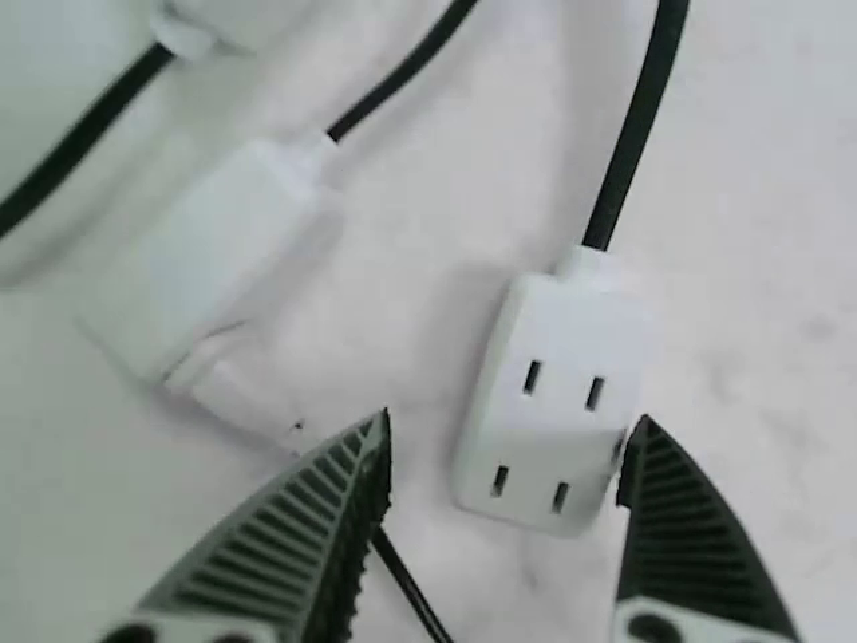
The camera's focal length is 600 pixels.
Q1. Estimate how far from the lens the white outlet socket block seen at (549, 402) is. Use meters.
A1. It's roughly 0.120 m from the lens.

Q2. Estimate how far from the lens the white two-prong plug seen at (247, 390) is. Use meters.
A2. It's roughly 0.118 m from the lens.

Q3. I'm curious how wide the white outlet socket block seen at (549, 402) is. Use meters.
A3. roughly 0.031 m

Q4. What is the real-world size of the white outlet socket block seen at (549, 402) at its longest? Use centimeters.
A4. I'd say 5.8 cm.

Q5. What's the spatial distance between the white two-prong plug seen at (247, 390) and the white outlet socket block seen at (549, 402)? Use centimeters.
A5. About 6.0 cm, straight-line.

